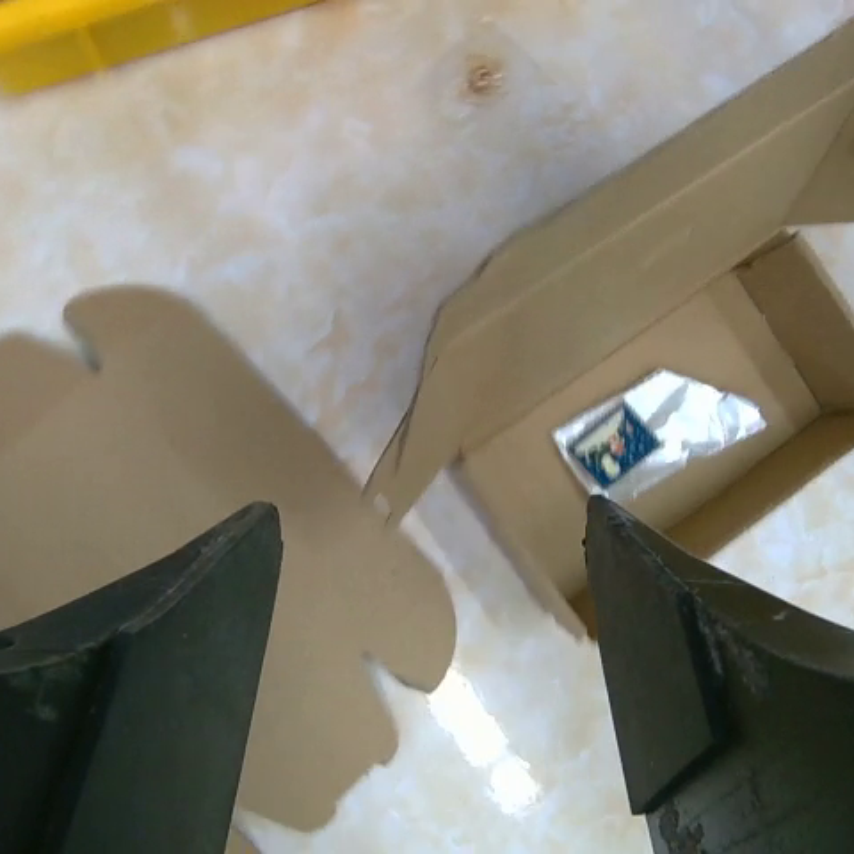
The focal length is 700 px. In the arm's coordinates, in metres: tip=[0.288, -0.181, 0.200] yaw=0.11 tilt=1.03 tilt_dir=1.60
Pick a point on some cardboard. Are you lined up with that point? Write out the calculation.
Cardboard: at (70, 472)
Going straight down, the gripper lands at: (381, 529)
Gap right in the image: about -0.140 m
Gap up in the image: about 0.025 m
Image right, in the arm's axes = (cos(yaw), sin(yaw)) = (cos(0.11), sin(0.11)) = (0.994, 0.110)
Image up, in the arm's axes = (-sin(yaw), cos(yaw)) = (-0.110, 0.994)
Move = gap right * image right + gap up * image up = -0.140 * (0.994, 0.110) + 0.025 * (-0.110, 0.994) = (-0.142, 0.009) m
Goal = tip + move = (0.288, -0.181) + (-0.142, 0.009) = (0.146, -0.172) m
Length of the move = sqrt((-0.142)^2 + 0.009^2) = 0.142 m
Lined up (within 0.02 m)? 0.142 >= 0.02, so no
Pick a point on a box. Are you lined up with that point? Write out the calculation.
Box: at (675, 267)
Going straight down, the gripper lands at: (381, 529)
Gap right in the image: about 0.103 m
Gap up in the image: about 0.095 m
Image right, in the arm's axes = (cos(yaw), sin(yaw)) = (cos(0.11), sin(0.11)) = (0.994, 0.110)
Image up, in the arm's axes = (-sin(yaw), cos(yaw)) = (-0.110, 0.994)
Move = gap right * image right + gap up * image up = 0.103 * (0.994, 0.110) + 0.095 * (-0.110, 0.994) = (0.092, 0.106) m
Goal = tip + move = (0.288, -0.181) + (0.092, 0.106) = (0.380, -0.075) m
Length of the move = sqrt(0.092^2 + 0.106^2) = 0.140 m
Lined up (within 0.02 m)? 0.140 >= 0.02, so no
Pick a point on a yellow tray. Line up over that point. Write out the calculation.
Yellow tray: at (27, 45)
Going straight down, the gripper lands at: (381, 529)
Gap right in the image: about -0.156 m
Gap up in the image: about 0.201 m
Image right, in the arm's axes = (cos(yaw), sin(yaw)) = (cos(0.11), sin(0.11)) = (0.994, 0.110)
Image up, in the arm's axes = (-sin(yaw), cos(yaw)) = (-0.110, 0.994)
Move = gap right * image right + gap up * image up = -0.156 * (0.994, 0.110) + 0.201 * (-0.110, 0.994) = (-0.177, 0.183) m
Goal = tip + move = (0.288, -0.181) + (-0.177, 0.183) = (0.111, 0.002) m
Length of the move = sqrt((-0.177)^2 + 0.183^2) = 0.255 m
Lined up before moving (within 0.02 m)? 0.255 >= 0.02, so no
